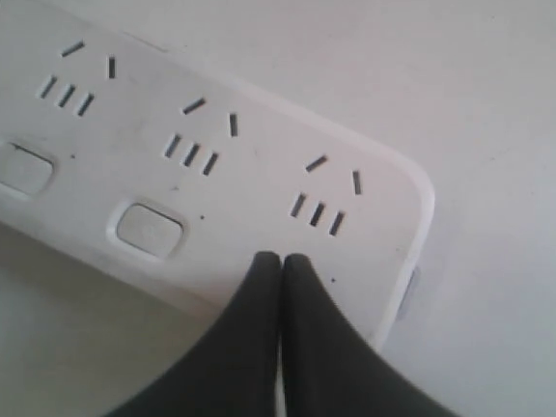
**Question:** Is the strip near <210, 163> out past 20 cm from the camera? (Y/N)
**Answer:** N

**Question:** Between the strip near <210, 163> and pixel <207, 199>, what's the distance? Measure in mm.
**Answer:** 11 mm

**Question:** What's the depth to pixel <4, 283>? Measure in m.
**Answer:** 0.173 m

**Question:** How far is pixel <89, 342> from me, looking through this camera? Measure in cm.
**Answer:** 16.9 cm

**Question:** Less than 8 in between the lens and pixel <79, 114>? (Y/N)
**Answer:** Y

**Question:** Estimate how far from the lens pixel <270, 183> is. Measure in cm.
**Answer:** 14.0 cm

